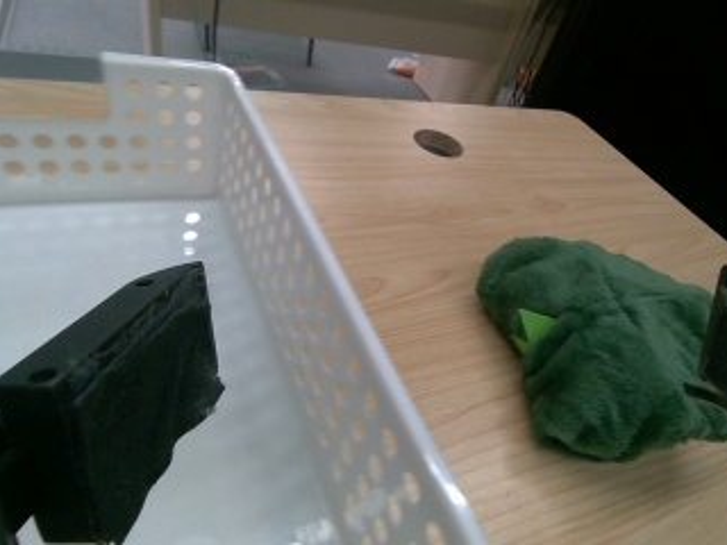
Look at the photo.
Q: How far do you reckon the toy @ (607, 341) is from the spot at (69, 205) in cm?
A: 30.2 centimetres.
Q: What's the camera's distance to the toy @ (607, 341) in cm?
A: 23.5 centimetres.
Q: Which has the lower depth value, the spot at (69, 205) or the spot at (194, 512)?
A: The spot at (194, 512).
